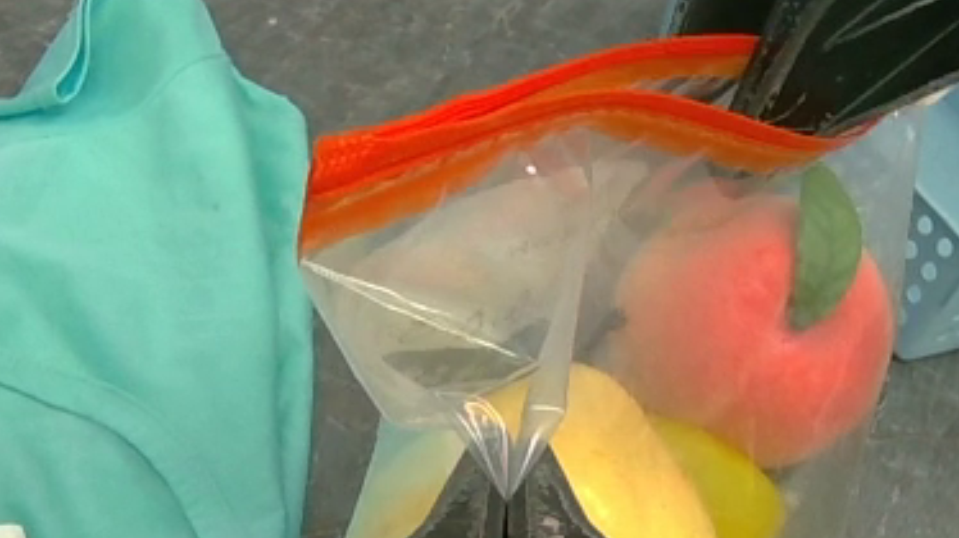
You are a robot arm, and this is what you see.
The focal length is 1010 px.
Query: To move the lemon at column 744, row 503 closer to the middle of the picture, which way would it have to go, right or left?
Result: left
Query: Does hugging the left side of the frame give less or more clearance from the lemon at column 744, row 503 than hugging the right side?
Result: more
